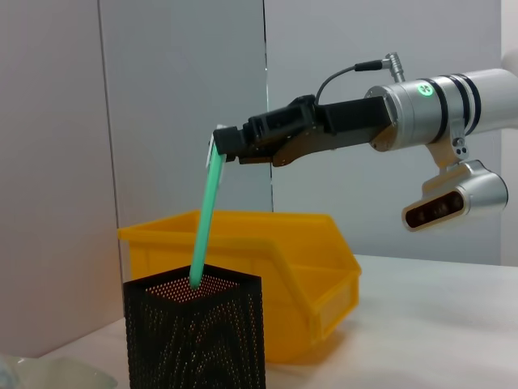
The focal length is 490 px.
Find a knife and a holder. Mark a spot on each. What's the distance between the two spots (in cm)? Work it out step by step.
Knife: pixel (206, 220), depth ~ 36.7 cm
Holder: pixel (195, 332), depth ~ 31.1 cm
Gap across the image ~ 6.8 cm
Depth gap = 36.7 - 31.1 = 5.6 cm
Straight-line distance = sqrt(gap across the image**2 + depth gap**2) = sqrt(6.8**2 + 5.6**2) = 8.8 cm
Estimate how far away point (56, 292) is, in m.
0.520
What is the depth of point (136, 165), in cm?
62.0
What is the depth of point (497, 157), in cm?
84.2
